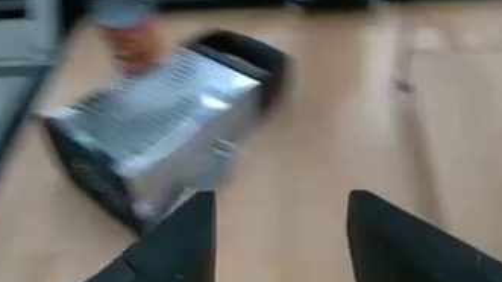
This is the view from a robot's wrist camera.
Query: Could a parallel gripper set to 7.9 inches close around the grater at <147, 135>? (Y/N)
Result: Y
Query: How long is the grater at <147, 135> physically? (in inches) Digits only.
Result: 9
Query: Tell me the distance from the viewpoint to the grater at <147, 135>. (in inches) Digits only.
Result: 16
